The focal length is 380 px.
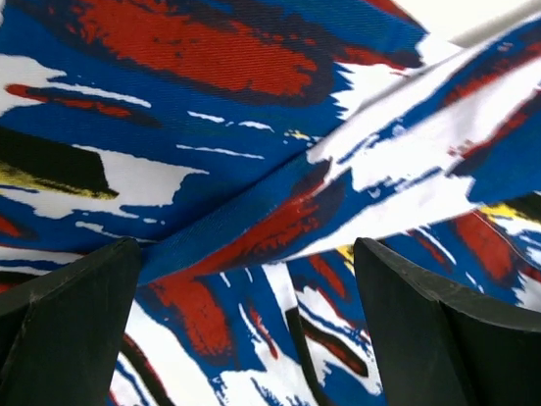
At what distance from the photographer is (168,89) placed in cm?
16.4

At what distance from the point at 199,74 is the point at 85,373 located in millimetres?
121

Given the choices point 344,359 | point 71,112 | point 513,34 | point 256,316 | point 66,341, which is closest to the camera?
point 66,341

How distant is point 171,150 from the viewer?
0.175 metres

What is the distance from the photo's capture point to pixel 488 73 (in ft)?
0.602

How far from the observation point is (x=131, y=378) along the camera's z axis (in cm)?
22.7

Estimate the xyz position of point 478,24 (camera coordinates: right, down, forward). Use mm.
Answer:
(107, -92, 197)

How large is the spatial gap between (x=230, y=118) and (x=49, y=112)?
3.02 inches

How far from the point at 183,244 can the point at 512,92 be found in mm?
174

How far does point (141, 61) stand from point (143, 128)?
0.028 m

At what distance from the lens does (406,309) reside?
0.318 feet

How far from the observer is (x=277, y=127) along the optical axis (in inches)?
7.07

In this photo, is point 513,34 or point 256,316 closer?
point 513,34

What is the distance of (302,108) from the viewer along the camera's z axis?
17.9 centimetres

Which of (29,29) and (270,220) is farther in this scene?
(270,220)

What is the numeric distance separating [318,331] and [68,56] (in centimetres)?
20.4

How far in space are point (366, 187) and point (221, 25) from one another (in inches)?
4.00

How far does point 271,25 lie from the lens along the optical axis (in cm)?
16.4

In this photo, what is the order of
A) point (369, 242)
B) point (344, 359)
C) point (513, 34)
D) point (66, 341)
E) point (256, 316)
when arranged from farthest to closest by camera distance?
point (344, 359), point (256, 316), point (513, 34), point (369, 242), point (66, 341)

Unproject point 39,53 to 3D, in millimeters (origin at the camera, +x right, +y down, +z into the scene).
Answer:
(-92, -60, 149)

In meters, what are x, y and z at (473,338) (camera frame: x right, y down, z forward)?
(0.035, 0.024, 0.067)

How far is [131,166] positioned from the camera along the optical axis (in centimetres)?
17.4

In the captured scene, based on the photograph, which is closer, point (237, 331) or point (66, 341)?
point (66, 341)
